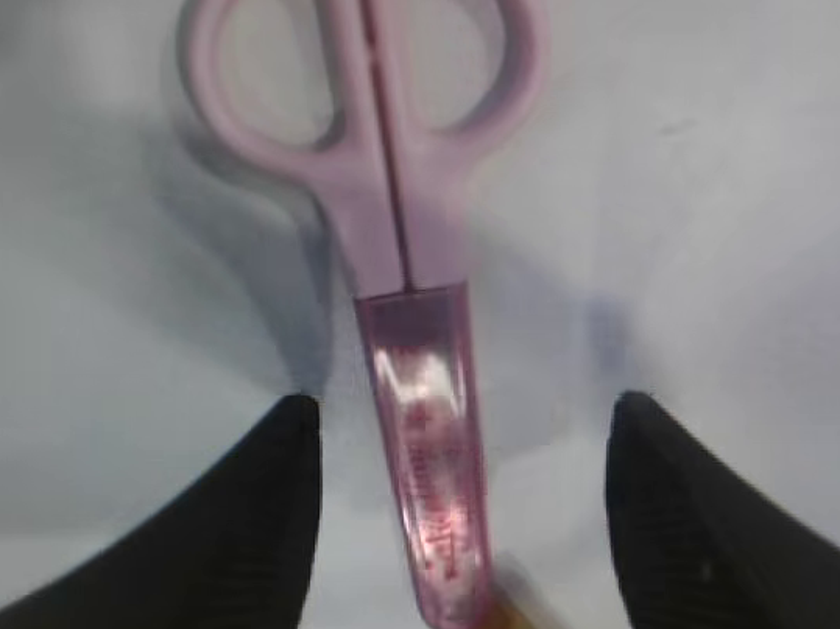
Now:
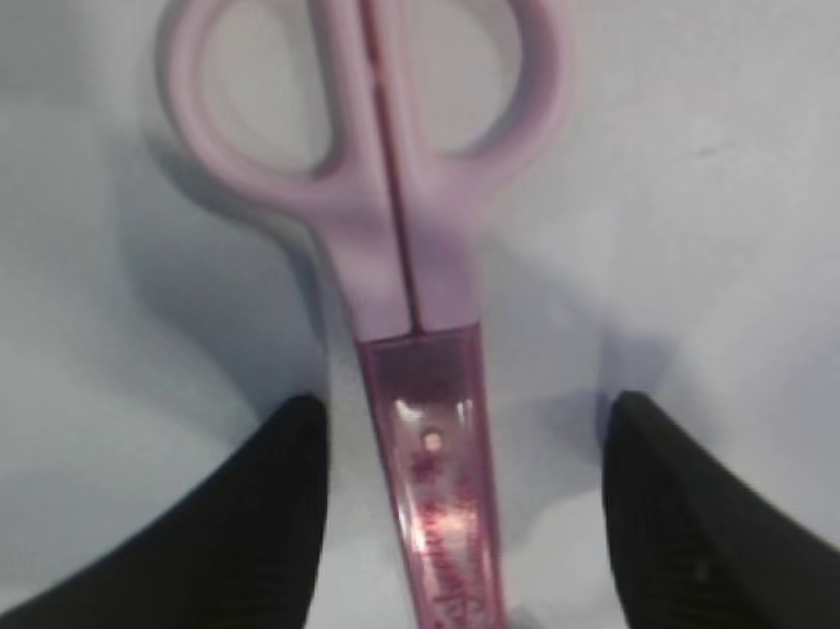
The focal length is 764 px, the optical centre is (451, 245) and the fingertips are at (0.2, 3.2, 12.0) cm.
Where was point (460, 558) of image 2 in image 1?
[449, 501]
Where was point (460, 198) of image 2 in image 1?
[448, 167]
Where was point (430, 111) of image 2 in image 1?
[422, 90]
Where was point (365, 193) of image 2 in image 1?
[363, 164]
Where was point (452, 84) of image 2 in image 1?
[442, 66]
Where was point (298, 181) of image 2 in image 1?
[304, 153]
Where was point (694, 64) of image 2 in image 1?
[660, 50]
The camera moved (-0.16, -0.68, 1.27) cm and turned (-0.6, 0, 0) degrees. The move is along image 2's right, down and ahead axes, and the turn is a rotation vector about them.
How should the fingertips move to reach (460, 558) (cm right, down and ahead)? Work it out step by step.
Match in image 1: (449, 501)
Lens distortion: small
Corrected for the turn = (449, 501) rotated by (0.6, 0, 0) degrees = (449, 492)
Shift in y = 492 - 558 = -66 px
Pixels from centre = 492 - 245 = 247 px
Depth = (focal length * move down - pixels from centre * move ahead) / shift = (764 * (-0.68) - 247 * 1.27) / (-66) = (-519.52 - 313.69) / (-66) = -833.21 / (-66) = 12.6 cm
Right of the camera = (x - centre x) * depth / focal length = (460 - 451) * 12.6 / 764 = 0.1 cm
Down from the camera = (y - centre y) * depth / focal length = (558 - 245) * 12.6 / 764 = 5.2 cm
Offset = (right, down, depth) - fingertips = (0.1, 5.2, 12.6) - (0.2, 3.2, 12.0) = (-0.1, 2.0, 0.6) cm
Would closing now pinch that exact spot? no
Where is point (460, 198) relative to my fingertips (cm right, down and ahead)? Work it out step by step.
Match in image 1: (448, 167)
Lens distortion: small
Corrected for the turn = (448, 167) rotated by (0.6, 0, 0) degrees = (448, 159)
Shift in y = 159 - 198 = -39 px
Pixels from centre = 159 - 245 = -86 px
Depth = (focal length * move down - pixels from centre * move ahead) / shift = (764 * (-0.68) - (-86) * 1.27) / (-39) = (-519.52 - (-109.22)) / (-39) = -410.3 / (-39) = 10.5 cm
Right of the camera = (x - centre x) * depth / focal length = (460 - 451) * 10.5 / 764 = 0.1 cm
Down from the camera = (y - centre y) * depth / focal length = (198 - 245) * 10.5 / 764 = -0.6 cm
Offset = (right, down, depth) - fingertips = (0.1, -0.6, 10.5) - (0.2, 3.2, 12.0) = (-0.1, -3.8, -1.5) cm
Would closing now pinch that exact spot? no
